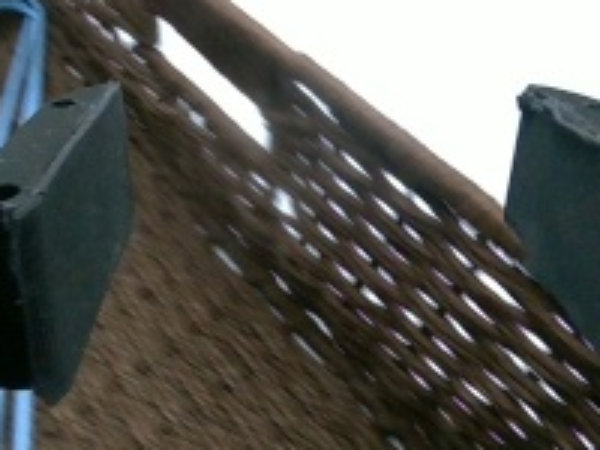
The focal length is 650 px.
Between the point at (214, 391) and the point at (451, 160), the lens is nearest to the point at (214, 391).
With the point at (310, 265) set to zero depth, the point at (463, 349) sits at -43 millimetres.
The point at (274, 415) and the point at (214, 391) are 24 millimetres apart.
